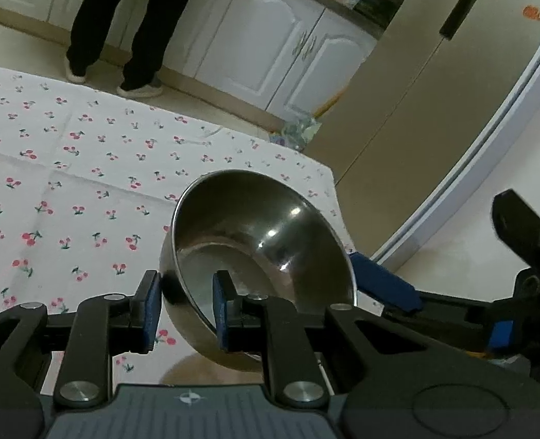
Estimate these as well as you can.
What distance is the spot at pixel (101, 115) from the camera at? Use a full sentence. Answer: The range from the camera to the spot at pixel (101, 115) is 35.0cm.
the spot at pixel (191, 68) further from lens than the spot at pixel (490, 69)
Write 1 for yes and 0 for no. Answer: 1
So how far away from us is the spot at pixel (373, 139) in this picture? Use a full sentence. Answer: The depth at the spot at pixel (373, 139) is 105.3cm.
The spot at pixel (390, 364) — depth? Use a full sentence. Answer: The image puts the spot at pixel (390, 364) at a depth of 7.0cm.
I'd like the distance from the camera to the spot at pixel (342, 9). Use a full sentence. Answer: The depth of the spot at pixel (342, 9) is 138.4cm.
